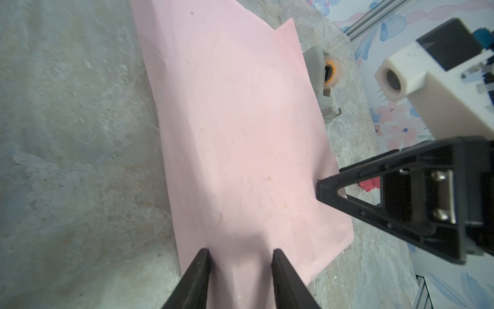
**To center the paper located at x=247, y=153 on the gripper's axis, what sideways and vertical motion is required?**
0.3 cm to the right, then 4.0 cm up

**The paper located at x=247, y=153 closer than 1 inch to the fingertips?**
no

